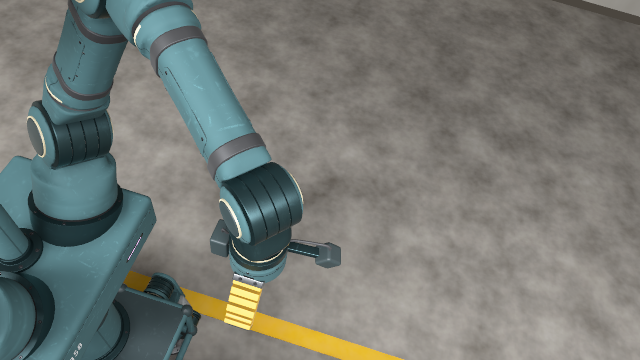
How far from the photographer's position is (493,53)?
2.898 meters

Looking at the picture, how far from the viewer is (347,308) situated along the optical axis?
6.353 feet

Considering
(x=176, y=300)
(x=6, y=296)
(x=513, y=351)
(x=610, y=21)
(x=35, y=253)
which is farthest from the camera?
(x=610, y=21)

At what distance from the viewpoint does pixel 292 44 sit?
8.928ft

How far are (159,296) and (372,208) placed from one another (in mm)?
1051

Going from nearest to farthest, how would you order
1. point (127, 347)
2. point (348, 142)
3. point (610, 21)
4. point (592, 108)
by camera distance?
point (127, 347) → point (348, 142) → point (592, 108) → point (610, 21)

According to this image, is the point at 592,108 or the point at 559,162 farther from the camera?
the point at 592,108

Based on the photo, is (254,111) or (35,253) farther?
(254,111)

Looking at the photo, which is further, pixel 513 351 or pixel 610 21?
pixel 610 21

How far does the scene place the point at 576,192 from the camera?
2.404 m

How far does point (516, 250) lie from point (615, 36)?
6.008 feet

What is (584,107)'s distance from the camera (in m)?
2.744

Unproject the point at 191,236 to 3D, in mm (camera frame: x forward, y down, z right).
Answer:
(2019, 226, -515)

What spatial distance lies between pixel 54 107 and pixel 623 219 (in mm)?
2428

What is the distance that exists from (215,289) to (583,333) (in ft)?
4.791

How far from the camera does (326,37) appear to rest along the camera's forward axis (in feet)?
9.148

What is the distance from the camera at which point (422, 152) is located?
2418mm

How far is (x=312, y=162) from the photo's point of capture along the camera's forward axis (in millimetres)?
2300

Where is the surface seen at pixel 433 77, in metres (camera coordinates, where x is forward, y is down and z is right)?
(2.721, -0.553, 0.612)

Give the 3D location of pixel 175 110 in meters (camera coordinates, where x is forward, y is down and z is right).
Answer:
(2.365, -0.326, -0.678)

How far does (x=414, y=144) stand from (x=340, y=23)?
2.968 feet

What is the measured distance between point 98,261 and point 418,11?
8.535 feet

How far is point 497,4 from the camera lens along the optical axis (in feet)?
10.401
